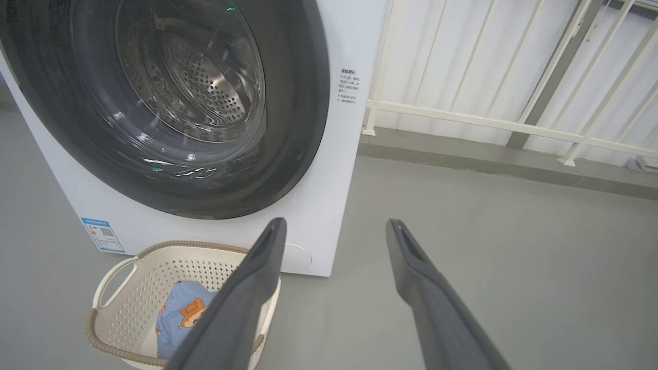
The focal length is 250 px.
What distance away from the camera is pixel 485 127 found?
143.5cm

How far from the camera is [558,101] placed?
4.262 feet

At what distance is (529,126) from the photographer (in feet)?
4.278

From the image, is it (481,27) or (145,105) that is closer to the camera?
(145,105)

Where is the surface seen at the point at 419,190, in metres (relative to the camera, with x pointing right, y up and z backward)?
(0.392, 0.063, -1.073)

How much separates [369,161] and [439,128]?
538 mm

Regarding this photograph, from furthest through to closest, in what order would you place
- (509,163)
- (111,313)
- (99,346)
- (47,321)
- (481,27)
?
(509,163), (481,27), (47,321), (111,313), (99,346)

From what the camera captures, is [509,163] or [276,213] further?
[509,163]

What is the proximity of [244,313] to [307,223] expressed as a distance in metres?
0.467

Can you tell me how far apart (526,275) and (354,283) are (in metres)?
0.544

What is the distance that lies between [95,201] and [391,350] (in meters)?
0.697

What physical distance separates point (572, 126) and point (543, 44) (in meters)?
0.449

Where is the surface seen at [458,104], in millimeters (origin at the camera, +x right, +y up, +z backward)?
(681, 524, -1296)

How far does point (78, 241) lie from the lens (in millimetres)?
653

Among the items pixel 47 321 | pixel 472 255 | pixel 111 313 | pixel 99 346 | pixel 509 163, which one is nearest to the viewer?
pixel 99 346

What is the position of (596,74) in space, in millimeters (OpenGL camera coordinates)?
(1270, 616, -1116)

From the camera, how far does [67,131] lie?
1.307 ft

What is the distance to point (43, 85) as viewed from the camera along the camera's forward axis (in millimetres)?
360

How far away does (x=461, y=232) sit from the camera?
34.70 inches

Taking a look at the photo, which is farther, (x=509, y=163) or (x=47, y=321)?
(x=509, y=163)

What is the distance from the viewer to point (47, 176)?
85.5 cm

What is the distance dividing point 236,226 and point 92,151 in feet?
0.904

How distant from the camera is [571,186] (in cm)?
127.7
